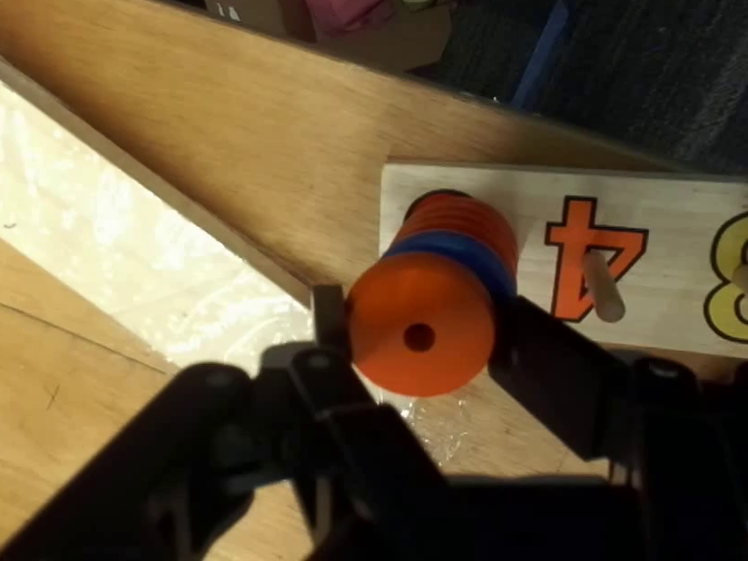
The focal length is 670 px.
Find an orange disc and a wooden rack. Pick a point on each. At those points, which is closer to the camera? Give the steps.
Orange disc: at (424, 292), depth ~ 15.4 cm
Wooden rack: at (673, 191), depth ~ 19.3 cm
Comparison: 15.4 < 19.3
Closer: orange disc
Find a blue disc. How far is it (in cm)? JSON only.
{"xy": [458, 250], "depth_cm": 16.8}
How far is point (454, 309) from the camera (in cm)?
15.4
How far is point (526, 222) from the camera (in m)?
0.21
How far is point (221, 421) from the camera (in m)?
0.11
